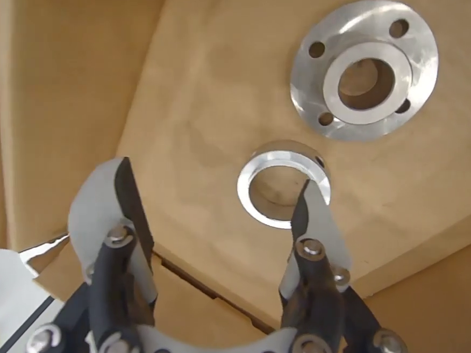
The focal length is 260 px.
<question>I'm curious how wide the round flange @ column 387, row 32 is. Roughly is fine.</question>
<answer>roughly 5cm</answer>
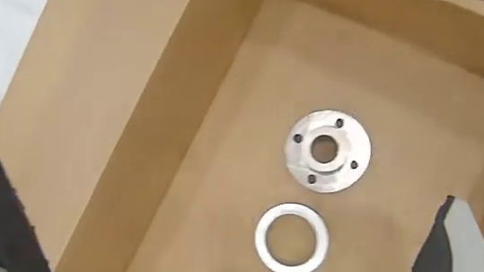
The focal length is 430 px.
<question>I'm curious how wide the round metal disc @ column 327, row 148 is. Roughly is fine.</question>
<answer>roughly 6cm</answer>
